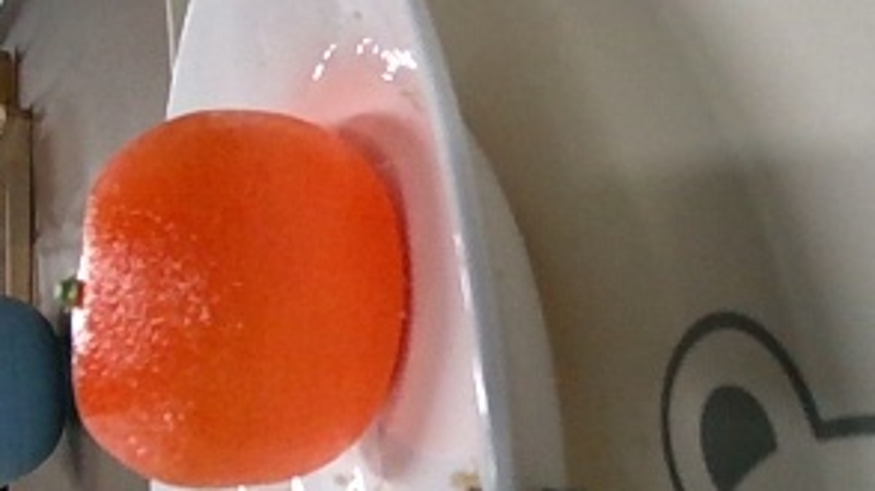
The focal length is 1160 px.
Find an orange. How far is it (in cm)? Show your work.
Pixel: (248, 260)
Edge pixels: (241, 111), (241, 483)
Size in pixels = 483 - 111 = 372 px
Actual size: about 6.6 cm
Depth = focal length * actual size / size in pixels = 1160 * 6.6 / 372 = 20.6 cm
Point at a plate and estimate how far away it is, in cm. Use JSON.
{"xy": [308, 22], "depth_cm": 23.2}
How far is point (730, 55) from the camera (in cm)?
15.5
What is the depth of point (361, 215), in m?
0.21
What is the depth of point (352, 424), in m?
0.21
